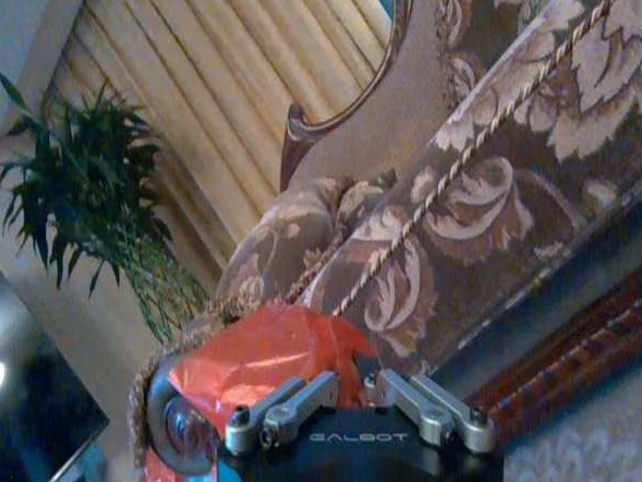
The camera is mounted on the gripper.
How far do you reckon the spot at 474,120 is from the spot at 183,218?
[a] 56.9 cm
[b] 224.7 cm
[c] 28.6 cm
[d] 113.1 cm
[b] 224.7 cm
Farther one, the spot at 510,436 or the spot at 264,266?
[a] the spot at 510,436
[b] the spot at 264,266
[b] the spot at 264,266
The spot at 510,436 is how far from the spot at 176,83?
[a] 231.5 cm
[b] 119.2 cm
[a] 231.5 cm
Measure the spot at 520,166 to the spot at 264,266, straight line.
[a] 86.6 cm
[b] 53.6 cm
[b] 53.6 cm
